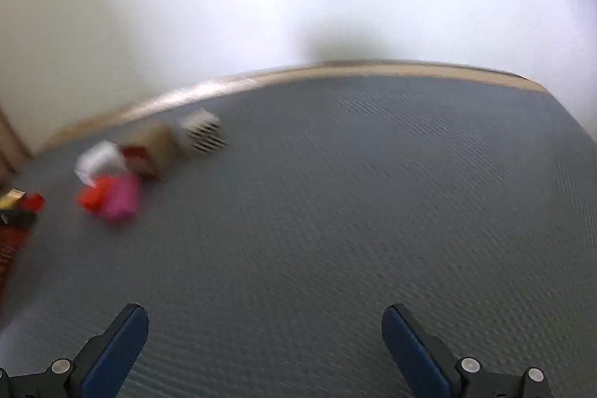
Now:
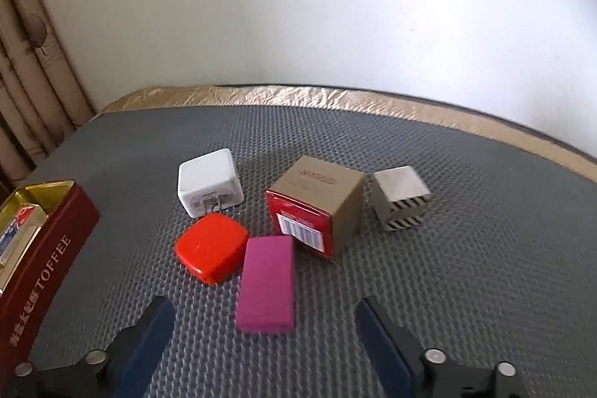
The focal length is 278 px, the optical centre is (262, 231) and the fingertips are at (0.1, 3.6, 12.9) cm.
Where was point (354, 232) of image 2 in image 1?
[174, 157]
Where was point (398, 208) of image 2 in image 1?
[195, 134]
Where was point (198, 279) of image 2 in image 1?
[93, 213]
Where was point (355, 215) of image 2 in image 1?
[166, 144]
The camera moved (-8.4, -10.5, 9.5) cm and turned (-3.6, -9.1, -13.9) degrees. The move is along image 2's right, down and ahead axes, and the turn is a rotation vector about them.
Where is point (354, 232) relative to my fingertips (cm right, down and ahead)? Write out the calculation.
Match in image 1: (174, 157)
Lens distortion: small
With the camera's turn undone = (174, 157) rotated by (3.6, 9.1, 13.9) degrees = (241, 127)
Shift in x = 241 - 354 = -113 px
Pixels from centre = 241 - 262 = -21 px
Depth = (focal length * move right - pixels from centre * move ahead) / shift = (278 * (-8.4) - (-21) * 9.5) / (-113) = (-2335.2 - (-199.5)) / (-113) = -2135.7 / (-113) = 18.9 cm
Right of the camera ≈ 6.5 cm
Down from the camera ≈ 0.1 cm
Offset = (right, down, depth) - fingertips = (6.5, 0.1, 18.9) - (0.1, 3.6, 12.9) = (6.4, -3.5, 6.0) cm
Between the fingers? no
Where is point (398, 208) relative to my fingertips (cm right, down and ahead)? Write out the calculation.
Match in image 1: (195, 134)
Lens distortion: too large to triangulate
Depth by eye ≈ 16.1 cm
Right of the camera ≈ 8.6 cm
Down from the camera ≈ -1.5 cm
Offset = (right, down, depth) - fingertips = (8.6, -1.5, 16.1) - (0.1, 3.6, 12.9) = (8.5, -5.1, 3.2) cm
Between the fingers? no
